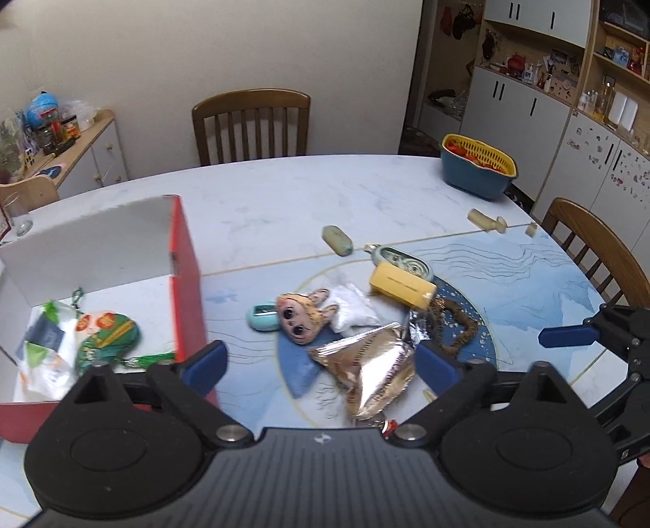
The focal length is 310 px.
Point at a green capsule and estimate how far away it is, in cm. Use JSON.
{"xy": [336, 240], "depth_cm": 39.9}
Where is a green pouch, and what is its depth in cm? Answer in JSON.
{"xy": [108, 337], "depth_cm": 24.0}
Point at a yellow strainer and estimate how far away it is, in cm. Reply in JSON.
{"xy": [493, 158], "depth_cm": 59.1}
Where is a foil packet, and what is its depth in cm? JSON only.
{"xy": [369, 361], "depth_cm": 24.7}
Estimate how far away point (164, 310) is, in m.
0.313
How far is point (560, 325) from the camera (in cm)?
33.2
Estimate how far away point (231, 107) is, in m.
0.975
